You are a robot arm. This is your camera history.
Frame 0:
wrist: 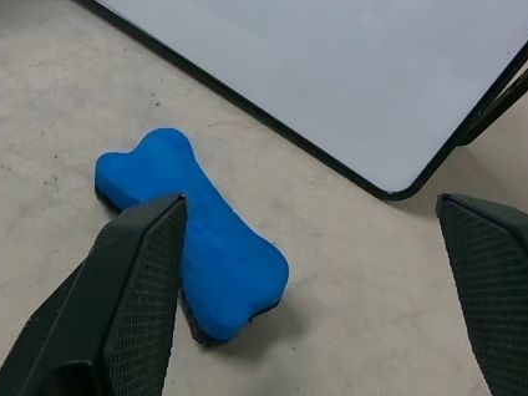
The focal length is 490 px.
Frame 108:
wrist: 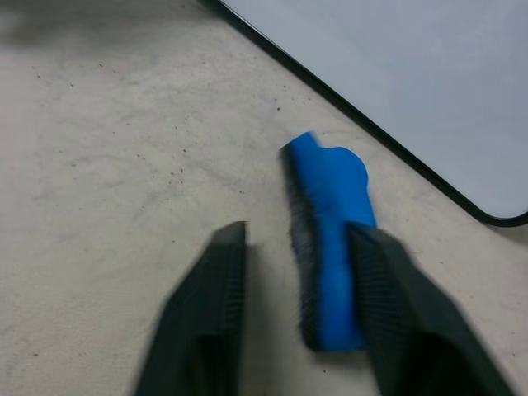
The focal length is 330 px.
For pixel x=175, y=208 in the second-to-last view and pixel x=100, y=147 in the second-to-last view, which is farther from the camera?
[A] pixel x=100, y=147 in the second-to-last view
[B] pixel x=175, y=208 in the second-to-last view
A
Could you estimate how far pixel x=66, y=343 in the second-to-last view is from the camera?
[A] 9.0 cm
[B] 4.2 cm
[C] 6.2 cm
C
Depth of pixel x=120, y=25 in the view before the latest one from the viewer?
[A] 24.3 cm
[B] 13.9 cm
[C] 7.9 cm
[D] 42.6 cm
A
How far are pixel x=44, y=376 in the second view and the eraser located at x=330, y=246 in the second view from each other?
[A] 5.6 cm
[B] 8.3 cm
B
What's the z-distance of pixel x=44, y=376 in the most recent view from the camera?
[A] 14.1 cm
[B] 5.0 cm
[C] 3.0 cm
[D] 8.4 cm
D
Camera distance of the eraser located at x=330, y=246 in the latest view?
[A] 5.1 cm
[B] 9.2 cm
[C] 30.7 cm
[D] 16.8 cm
B
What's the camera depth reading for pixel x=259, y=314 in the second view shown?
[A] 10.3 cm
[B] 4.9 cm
A
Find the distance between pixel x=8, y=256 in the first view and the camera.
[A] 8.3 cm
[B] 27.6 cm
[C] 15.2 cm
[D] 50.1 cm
C
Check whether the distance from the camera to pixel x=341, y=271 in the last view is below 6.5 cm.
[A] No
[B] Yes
A
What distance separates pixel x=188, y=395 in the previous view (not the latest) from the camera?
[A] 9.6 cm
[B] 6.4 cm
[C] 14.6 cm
C
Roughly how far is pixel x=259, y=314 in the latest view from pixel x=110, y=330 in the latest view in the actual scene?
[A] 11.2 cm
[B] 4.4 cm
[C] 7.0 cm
B
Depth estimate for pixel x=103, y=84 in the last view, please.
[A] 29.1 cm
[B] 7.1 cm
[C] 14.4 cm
C
